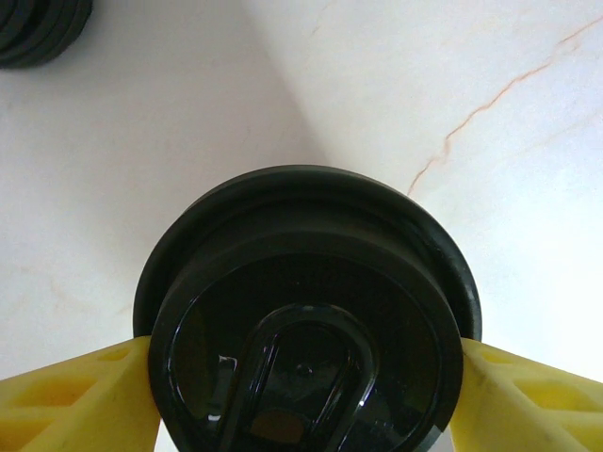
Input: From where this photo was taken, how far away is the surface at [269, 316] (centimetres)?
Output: 8.6
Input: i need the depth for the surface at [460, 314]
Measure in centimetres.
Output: 10.0
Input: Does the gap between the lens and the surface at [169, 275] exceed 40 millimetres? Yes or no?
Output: yes
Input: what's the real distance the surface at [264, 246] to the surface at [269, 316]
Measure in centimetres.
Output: 1.8
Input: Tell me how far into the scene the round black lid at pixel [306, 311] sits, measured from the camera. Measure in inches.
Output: 3.3
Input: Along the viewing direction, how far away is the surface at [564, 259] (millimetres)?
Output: 217
